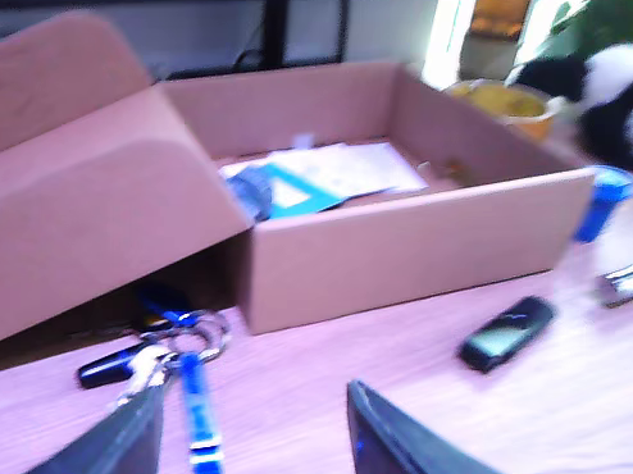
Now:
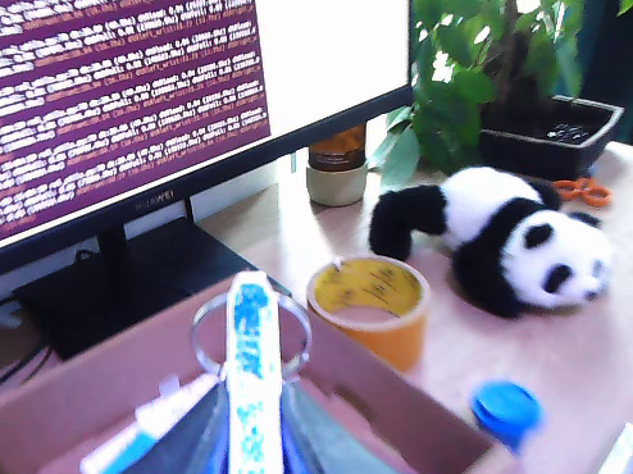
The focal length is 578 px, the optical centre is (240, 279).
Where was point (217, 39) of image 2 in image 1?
out of view
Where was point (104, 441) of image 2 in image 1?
[242, 163]
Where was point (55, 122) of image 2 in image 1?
out of view
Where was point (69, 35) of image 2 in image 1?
out of view
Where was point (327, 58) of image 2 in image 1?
out of view
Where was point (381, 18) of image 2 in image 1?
out of view
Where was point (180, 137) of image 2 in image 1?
out of view
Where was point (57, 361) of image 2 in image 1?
hidden
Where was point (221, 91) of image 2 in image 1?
out of view
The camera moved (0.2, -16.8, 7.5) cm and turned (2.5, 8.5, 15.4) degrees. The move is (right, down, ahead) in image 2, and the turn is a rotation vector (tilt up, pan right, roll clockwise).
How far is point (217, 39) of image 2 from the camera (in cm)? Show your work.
Same point in image 1: out of view, so can't triangulate
Depth by eye ≈ 40.0 cm
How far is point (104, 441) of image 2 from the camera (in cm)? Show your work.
Same point in image 1: (242, 163)
Lens distortion: small
With the camera's turn undone = (242, 163) rotated by (-2.5, -8.5, -15.4) degrees = (129, 202)
Parallax in y = 202 - 441 = -239 px
Pixels from centre = 202 - 279 = -77 px
Depth = (focal length · move down - pixels from centre · move ahead) / parallax = (578 · (-16.8) - (-77) · 7.5) / (-239) = (-9710.4 - (-577.5)) / (-239) = -9132.9 / (-239) = 38.2 cm
